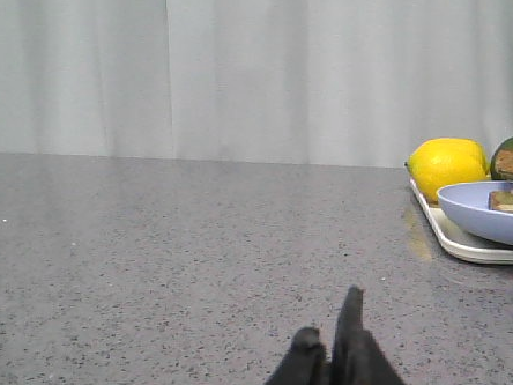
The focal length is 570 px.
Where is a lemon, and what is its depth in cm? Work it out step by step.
Position in the image: (443, 162)
Edges: (414, 180), (482, 147)
Span in the image = √((482 − 414)² + (180 − 147)²) = 76 px
Physical span ≈ 8.6 cm
Distance = focal length × physical span / span in the image = 570 × 8.6 / 76 = 64.5 cm
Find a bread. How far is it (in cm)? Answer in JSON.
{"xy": [512, 164], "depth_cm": 47.1}
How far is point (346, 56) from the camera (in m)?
0.731
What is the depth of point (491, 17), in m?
0.722
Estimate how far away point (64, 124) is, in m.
0.754
